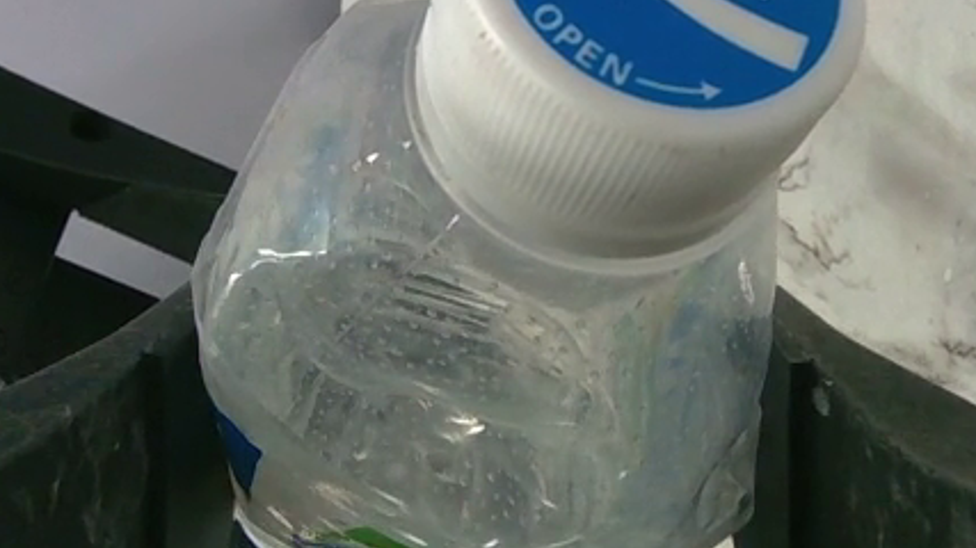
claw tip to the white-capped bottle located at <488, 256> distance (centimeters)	5.8
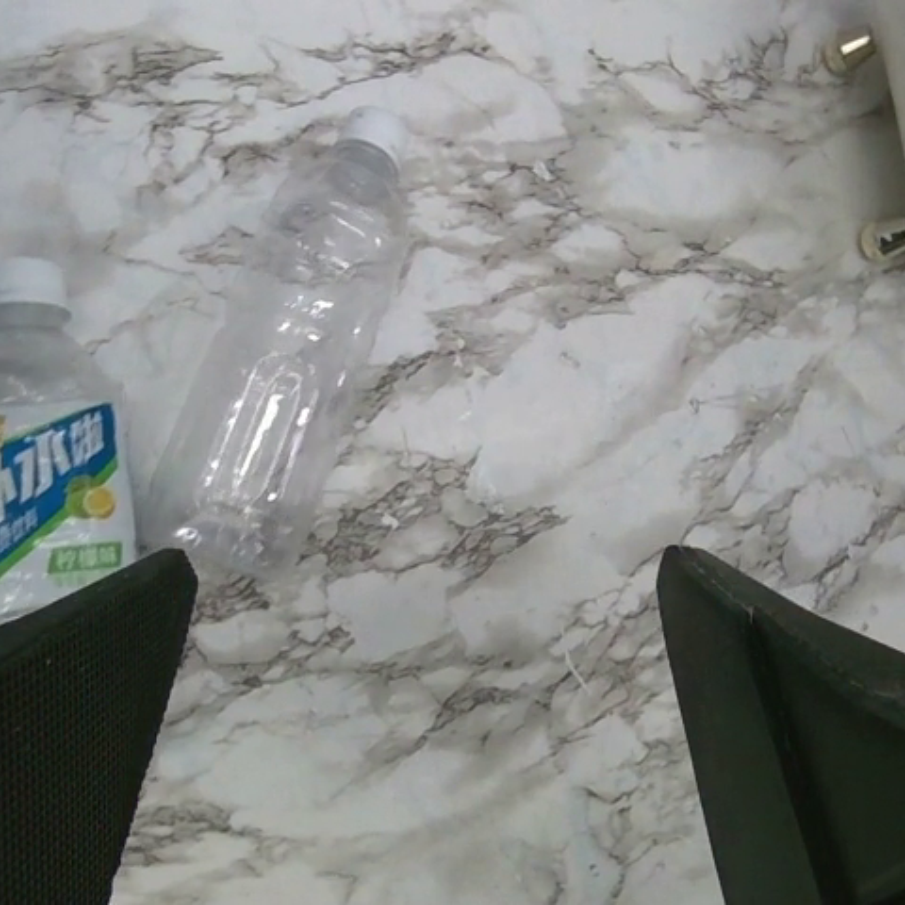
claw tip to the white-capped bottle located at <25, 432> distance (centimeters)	19.3
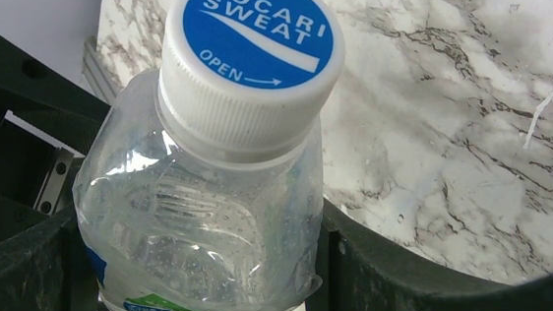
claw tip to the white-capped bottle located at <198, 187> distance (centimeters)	6.2
